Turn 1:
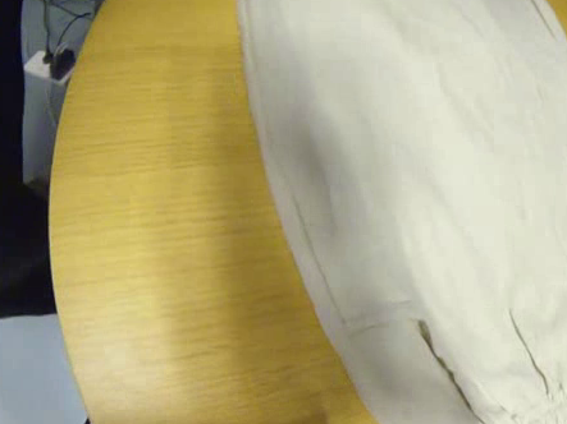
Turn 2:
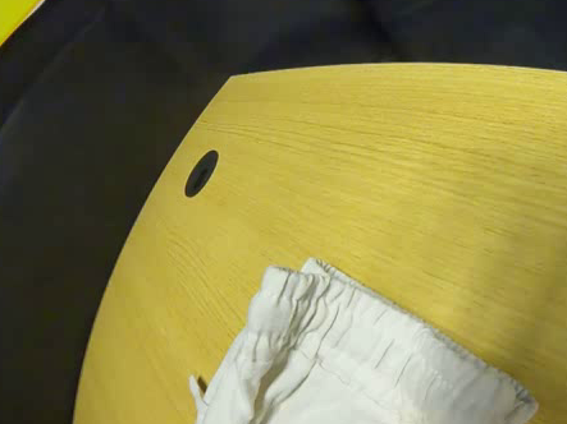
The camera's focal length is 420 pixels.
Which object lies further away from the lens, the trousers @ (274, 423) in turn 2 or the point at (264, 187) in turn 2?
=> The point at (264, 187) in turn 2, by depth.
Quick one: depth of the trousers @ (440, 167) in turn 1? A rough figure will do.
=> Estimated at 235 mm.
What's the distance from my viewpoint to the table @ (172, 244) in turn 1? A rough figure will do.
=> The table @ (172, 244) in turn 1 sits about 183 mm away.
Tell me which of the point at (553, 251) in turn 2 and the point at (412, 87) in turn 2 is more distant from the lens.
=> That's the point at (412, 87) in turn 2.
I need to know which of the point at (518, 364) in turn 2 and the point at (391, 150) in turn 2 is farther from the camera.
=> The point at (391, 150) in turn 2 is deeper.
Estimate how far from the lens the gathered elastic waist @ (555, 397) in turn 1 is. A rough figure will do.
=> Roughly 199 mm from the viewpoint.
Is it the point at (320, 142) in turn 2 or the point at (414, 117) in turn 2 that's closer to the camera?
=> the point at (414, 117) in turn 2
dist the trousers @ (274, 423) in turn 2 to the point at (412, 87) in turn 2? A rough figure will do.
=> They're about 240 mm apart.
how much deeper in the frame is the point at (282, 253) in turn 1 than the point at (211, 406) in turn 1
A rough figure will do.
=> by 34 mm
